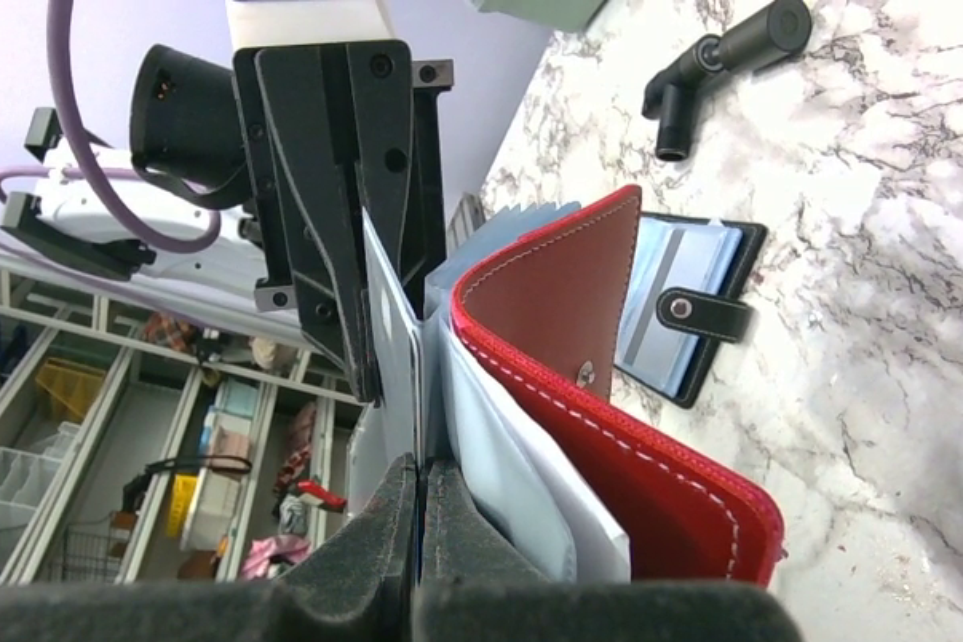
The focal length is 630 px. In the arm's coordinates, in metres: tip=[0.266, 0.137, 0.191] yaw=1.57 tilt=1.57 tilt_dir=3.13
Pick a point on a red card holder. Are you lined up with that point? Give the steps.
Red card holder: pixel (535, 310)
Spot straight below the gripper: (934, 590)
Gap right in the picture ≈ 0.028 m (measured parallel to the ground, though from here the point appears left of the landing spot)
Gap up in the picture ≈ 0.035 m
Picture right, in the arm's axes = (cos(yaw), sin(yaw)) = (cos(1.57), sin(1.57)) = (0.001, 1.000)
Picture up, in the arm's axes = (-sin(yaw), cos(yaw)) = (-1.000, 0.001)
Move = gap right × picture right + gap up × picture up = 0.028 × (0.001, 1.000) + 0.035 × (-1.000, 0.001) = (-0.035, 0.028) m
New position = tip + move = (0.266, 0.137) + (-0.035, 0.028) = (0.231, 0.165) m
Distance to move = √((-0.035)² + 0.028²) = 0.045 m
Lined up (within 0.02 m)? 0.045 ≥ 0.02, so no
